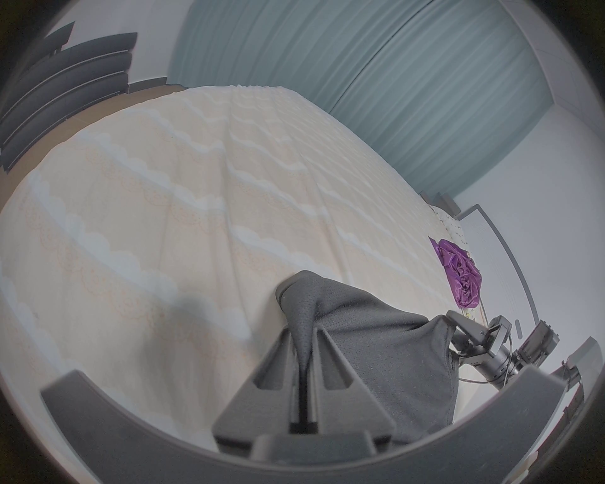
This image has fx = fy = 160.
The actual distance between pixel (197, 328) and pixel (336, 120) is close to 1175 millimeters.
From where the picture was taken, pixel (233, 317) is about 94 millimeters away.
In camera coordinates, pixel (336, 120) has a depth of 875 millimeters.
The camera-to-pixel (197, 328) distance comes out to 79 millimeters.
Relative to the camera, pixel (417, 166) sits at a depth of 1352 millimeters.
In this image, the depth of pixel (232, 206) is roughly 138 millimeters.
